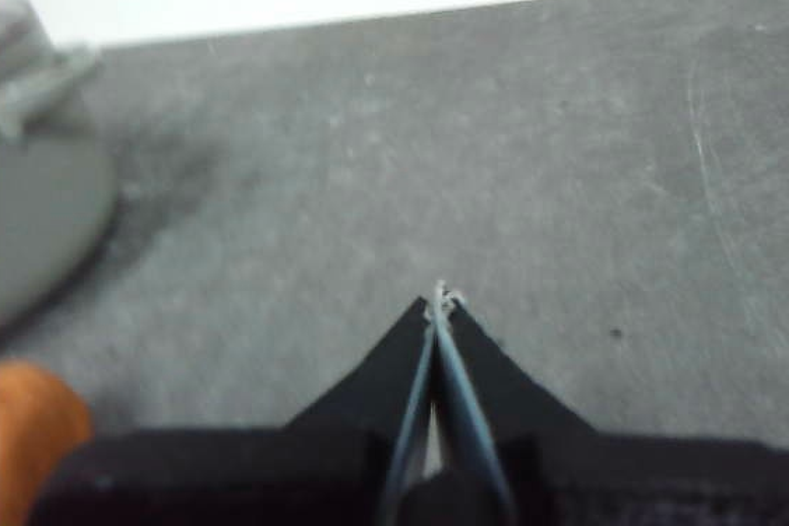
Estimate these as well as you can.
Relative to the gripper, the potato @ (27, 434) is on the left.
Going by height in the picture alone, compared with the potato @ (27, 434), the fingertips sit higher.
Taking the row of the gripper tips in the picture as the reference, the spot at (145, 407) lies below it.
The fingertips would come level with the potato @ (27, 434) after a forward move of 6.7 cm.
